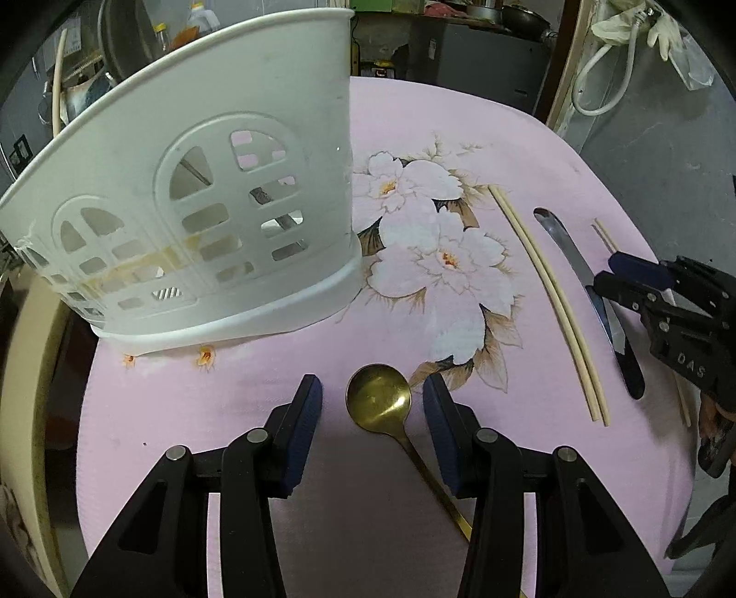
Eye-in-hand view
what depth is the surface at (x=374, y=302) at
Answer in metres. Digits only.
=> 0.176
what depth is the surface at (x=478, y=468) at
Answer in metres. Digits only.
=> 0.071
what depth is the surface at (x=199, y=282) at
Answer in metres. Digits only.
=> 0.123
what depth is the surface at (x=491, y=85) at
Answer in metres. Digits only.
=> 0.826
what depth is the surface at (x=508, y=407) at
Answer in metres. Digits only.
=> 0.144
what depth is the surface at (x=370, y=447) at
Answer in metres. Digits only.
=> 0.135
